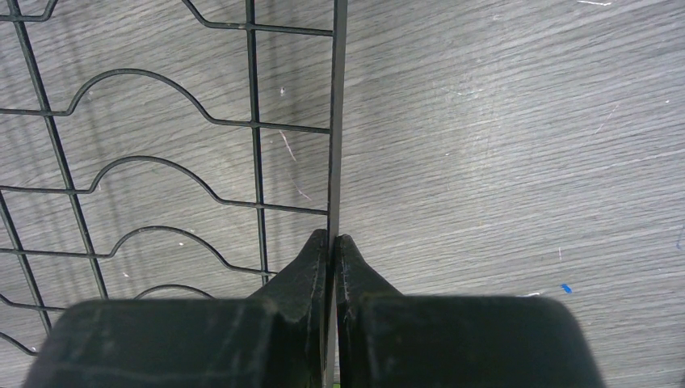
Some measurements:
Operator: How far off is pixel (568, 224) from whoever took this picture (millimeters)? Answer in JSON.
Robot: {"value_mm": 173}
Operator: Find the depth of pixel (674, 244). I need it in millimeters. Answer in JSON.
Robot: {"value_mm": 173}
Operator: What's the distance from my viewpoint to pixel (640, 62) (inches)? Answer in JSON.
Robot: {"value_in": 5.7}
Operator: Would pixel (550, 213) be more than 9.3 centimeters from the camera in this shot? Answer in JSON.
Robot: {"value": true}
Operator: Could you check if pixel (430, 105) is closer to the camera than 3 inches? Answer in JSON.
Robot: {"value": false}
